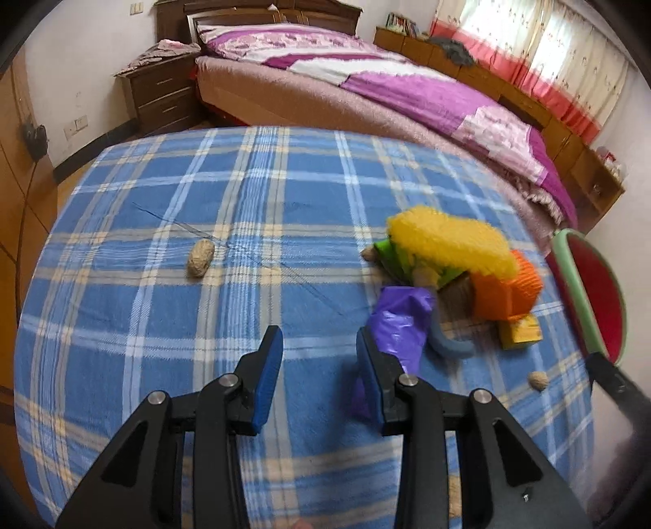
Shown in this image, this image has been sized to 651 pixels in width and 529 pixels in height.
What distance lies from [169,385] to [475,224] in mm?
221

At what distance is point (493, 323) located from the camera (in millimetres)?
162

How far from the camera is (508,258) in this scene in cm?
10.8

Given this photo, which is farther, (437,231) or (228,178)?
(228,178)

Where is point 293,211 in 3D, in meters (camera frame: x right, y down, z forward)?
(-0.023, -0.044, 0.187)

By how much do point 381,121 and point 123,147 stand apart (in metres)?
0.655

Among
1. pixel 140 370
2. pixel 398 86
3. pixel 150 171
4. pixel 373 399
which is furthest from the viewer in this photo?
pixel 398 86

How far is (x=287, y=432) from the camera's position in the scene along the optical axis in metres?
0.106

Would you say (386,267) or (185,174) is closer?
(386,267)

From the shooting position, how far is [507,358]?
14.7 centimetres

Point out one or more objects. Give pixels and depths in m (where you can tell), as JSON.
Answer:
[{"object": "nightstand", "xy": [163, 94], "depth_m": 0.928}, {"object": "purple wrapper", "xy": [401, 321], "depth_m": 0.125}, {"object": "yellow foam net", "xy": [447, 244]}, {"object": "blue plaid tablecloth", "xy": [227, 182], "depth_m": 0.194}, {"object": "orange foam net", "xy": [507, 290]}, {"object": "bed", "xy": [366, 81], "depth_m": 0.670}]

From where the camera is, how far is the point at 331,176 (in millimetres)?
220

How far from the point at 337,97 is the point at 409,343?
808 millimetres

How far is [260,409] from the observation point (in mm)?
72

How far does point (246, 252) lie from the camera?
160 millimetres

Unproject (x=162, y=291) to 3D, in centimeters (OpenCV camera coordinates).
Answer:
(-10.0, 1.4, 13.3)

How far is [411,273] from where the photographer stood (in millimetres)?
155

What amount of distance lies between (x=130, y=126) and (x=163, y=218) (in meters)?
1.679
